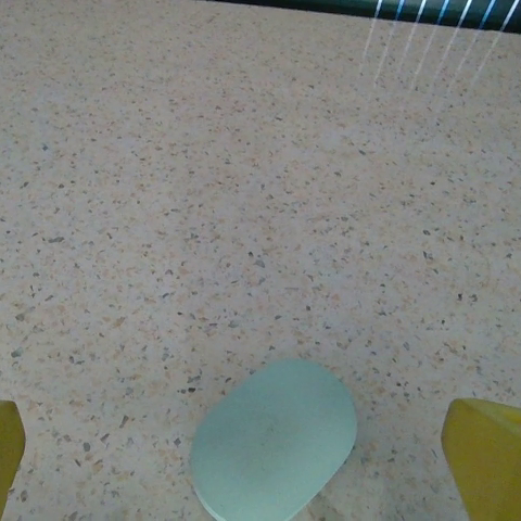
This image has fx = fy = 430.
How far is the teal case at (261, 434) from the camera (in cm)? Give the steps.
Real size ≈ 4.0 cm
Edges: (224, 397), (318, 491)
Size in the image = √((318 − 224)² + (491 − 397)²) = 133 px
Distance from the camera = focal length × real size ÷ size in the image = 430 × 4.0 ÷ 133 = 12.9 cm
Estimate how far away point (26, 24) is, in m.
0.34
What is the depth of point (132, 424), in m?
0.16
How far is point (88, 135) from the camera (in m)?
0.26
